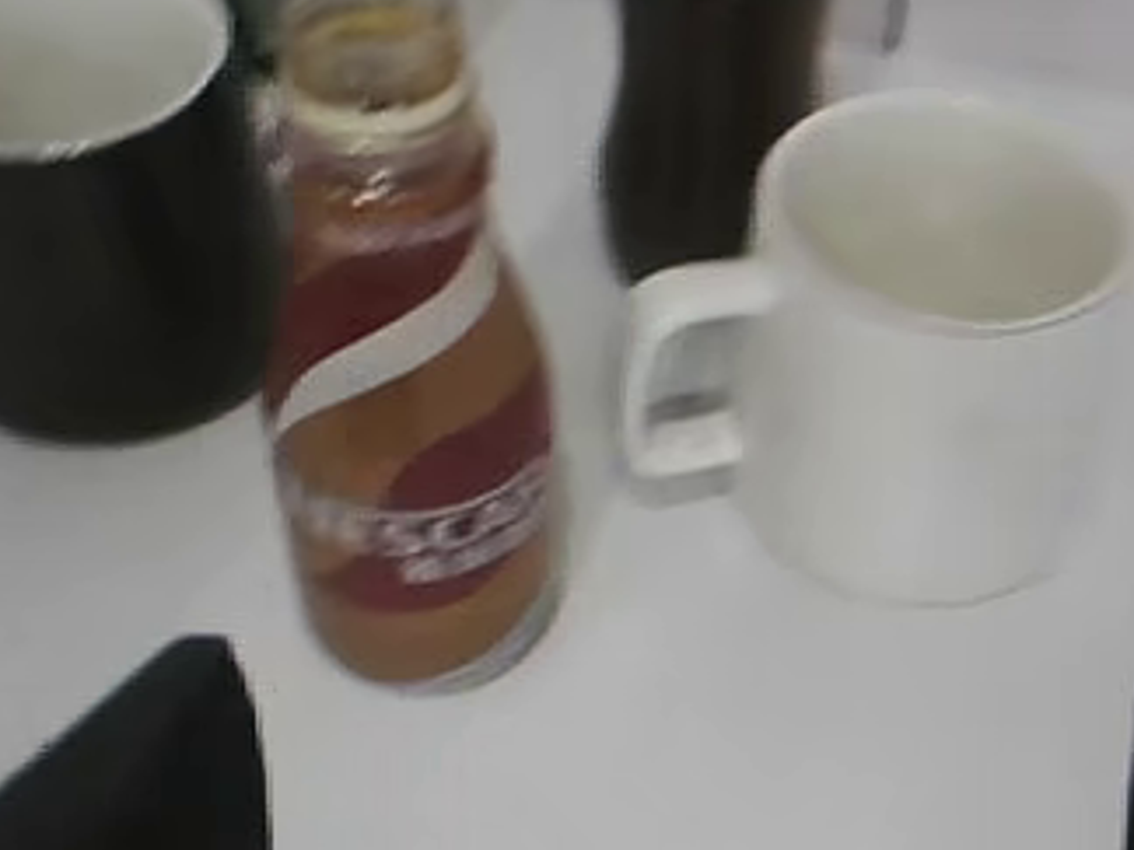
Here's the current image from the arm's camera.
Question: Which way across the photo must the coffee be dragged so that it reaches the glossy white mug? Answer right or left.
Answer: Right.

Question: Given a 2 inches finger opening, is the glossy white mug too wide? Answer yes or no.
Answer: Yes.

